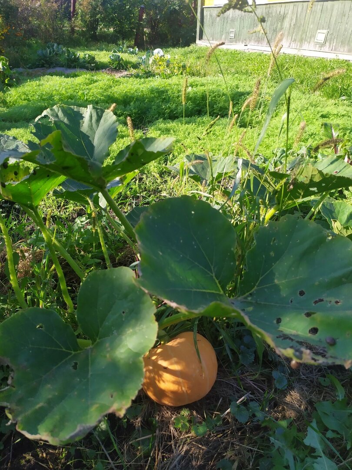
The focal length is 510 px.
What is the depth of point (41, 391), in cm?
104.2
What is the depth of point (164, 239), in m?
1.13
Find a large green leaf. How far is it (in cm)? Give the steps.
Location: (94, 169)
Edges: (23, 159), (170, 149)
Apparent size = sqrt((170 - 23)**2 + (159 - 149)**2) = 147 px
Physical size ~ 32.6 cm
Depth = focal length * physical size / apparent size = 510 * 32.6 / 147 = 113.1 cm
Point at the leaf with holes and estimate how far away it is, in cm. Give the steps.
Location: (186, 252)
Edges: (168, 199), (203, 310)
Apparent size = sqrt((203 - 168)**2 + (310 - 199)**2) = 116 px
Physical size ~ 26.2 cm
Depth = focal length * physical size / apparent size = 510 * 26.2 / 116 = 115.2 cm
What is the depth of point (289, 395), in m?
1.34
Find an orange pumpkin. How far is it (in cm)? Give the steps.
Location: (180, 370)
Edges: (147, 393), (213, 348)
Apparent size = sqrt((213 - 147)**2 + (393 - 348)**2) = 80 px
Physical size ~ 19.9 cm
Depth = focal length * physical size / apparent size = 510 * 19.9 / 80 = 126.9 cm
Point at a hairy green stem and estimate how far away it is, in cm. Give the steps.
Location: (54, 260)
Edges: (35, 208), (72, 312)
Apparent size = sqrt((72 - 35)**2 + (312 - 208)**2) = 110 px
Physical size ~ 29.1 cm
Depth = focal length * physical size / apparent size = 510 * 29.1 / 110 = 134.9 cm
